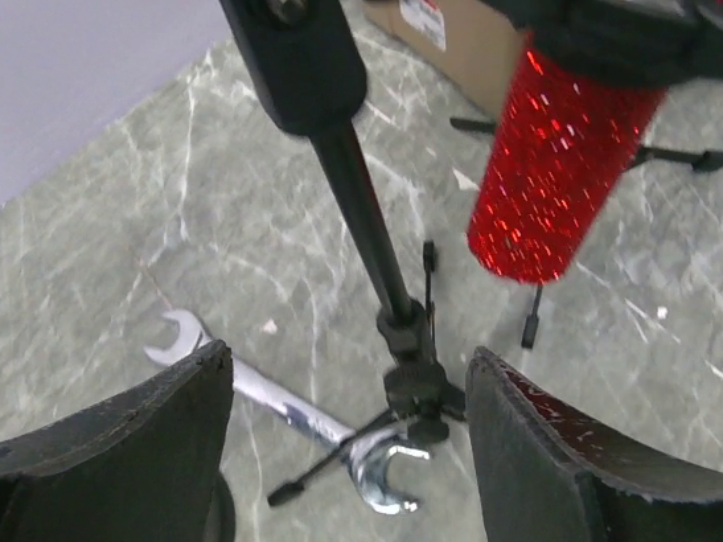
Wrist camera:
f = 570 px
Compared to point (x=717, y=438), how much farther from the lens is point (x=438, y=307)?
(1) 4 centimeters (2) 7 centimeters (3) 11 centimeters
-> 2
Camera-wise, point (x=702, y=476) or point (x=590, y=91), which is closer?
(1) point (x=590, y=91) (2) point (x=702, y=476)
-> 2
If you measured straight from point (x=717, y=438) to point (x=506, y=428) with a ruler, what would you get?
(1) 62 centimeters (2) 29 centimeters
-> 2
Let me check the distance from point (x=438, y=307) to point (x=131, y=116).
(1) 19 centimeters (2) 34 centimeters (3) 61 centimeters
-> 2
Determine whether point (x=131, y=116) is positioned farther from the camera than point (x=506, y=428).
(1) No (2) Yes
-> 2
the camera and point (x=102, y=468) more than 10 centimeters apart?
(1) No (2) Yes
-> 1
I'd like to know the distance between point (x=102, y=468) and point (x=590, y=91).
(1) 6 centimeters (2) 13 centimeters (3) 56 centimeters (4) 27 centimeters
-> 2
